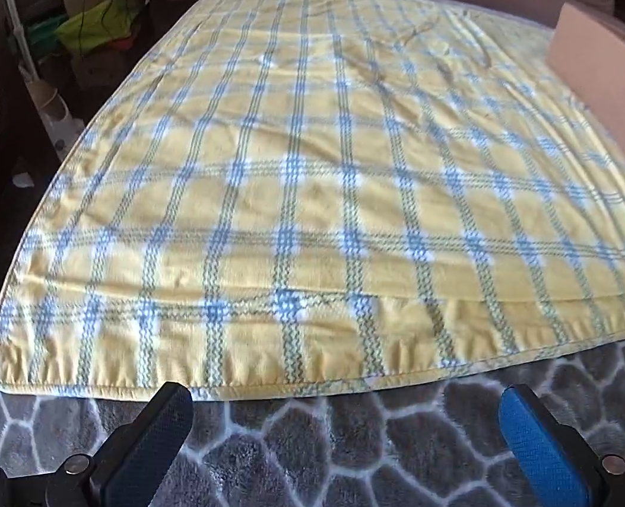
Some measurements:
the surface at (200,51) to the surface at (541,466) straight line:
36 centimeters
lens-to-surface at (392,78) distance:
25 centimeters
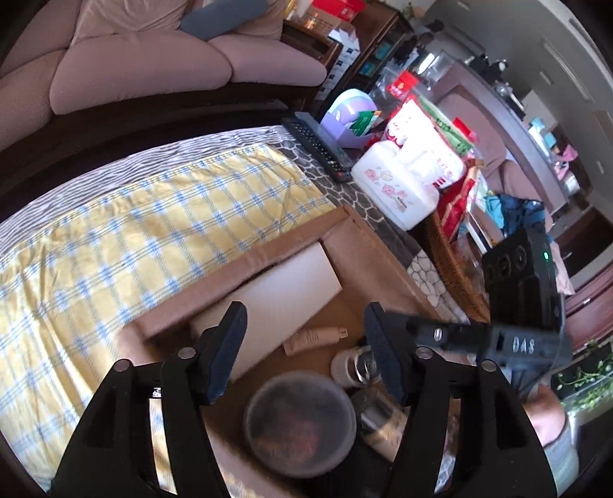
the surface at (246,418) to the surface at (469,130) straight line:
69 centimeters
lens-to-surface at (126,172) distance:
23 centimeters
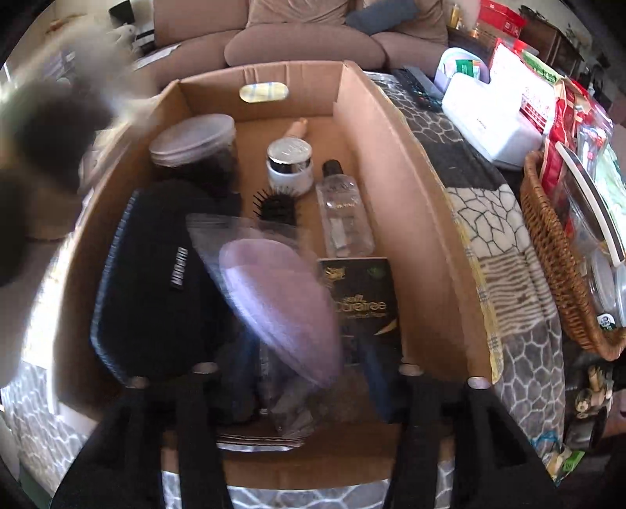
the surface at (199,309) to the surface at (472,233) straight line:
26 centimeters
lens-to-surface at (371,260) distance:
16 centimeters
